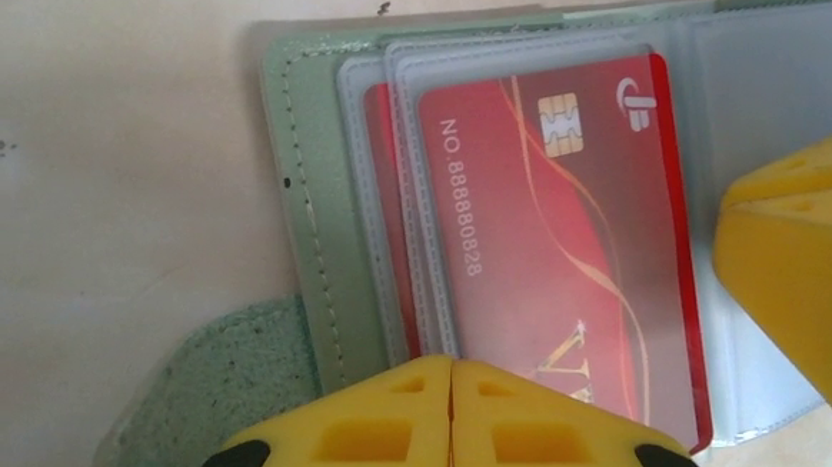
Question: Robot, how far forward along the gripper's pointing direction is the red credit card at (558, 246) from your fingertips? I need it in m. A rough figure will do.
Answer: Approx. 0.02 metres.

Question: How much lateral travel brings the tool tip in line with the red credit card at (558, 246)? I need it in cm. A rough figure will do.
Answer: That's 2 centimetres to the right.

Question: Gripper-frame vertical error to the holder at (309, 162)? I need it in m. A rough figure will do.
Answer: The gripper should go 0.03 metres up.

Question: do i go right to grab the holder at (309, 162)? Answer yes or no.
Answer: No.

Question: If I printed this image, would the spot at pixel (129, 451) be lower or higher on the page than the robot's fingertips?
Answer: The spot at pixel (129, 451) is lower in the image.

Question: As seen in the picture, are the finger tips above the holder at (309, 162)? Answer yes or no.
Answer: No.

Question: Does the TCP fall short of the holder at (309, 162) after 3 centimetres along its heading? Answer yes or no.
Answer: No.

